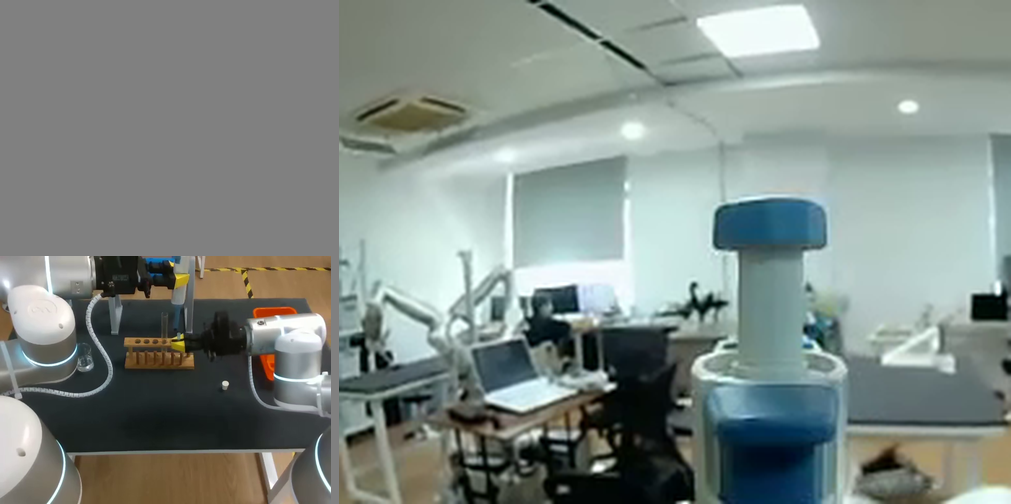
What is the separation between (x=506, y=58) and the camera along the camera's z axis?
3.199 m

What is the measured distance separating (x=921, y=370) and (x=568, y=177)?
460.7cm

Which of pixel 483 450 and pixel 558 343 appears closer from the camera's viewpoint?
pixel 483 450

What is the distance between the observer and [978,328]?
425.7 cm

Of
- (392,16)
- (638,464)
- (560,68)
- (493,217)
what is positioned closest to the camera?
(638,464)

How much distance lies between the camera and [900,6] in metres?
2.553

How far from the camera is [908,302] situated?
188.40 inches

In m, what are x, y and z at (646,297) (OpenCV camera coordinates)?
(-0.298, 0.468, 5.750)

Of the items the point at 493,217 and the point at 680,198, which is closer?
the point at 680,198

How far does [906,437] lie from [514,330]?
2357mm

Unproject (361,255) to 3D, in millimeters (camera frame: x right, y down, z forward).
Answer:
(-2956, -96, 4593)

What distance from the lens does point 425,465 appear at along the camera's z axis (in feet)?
11.438

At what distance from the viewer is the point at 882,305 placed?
4.865m

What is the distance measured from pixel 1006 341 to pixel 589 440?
11.690 ft

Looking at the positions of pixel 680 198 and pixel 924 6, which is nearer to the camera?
pixel 924 6

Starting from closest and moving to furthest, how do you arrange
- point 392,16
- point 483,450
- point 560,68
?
point 483,450 < point 392,16 < point 560,68

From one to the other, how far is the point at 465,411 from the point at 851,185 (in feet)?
13.357

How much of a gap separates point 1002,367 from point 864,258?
64.36 inches

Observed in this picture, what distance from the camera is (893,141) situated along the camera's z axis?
16.091ft

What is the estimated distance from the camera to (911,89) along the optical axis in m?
3.674

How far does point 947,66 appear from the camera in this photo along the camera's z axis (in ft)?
10.645

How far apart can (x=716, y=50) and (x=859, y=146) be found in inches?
88.51

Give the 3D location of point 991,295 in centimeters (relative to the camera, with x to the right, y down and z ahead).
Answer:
(278.4, 30.0, 431.2)
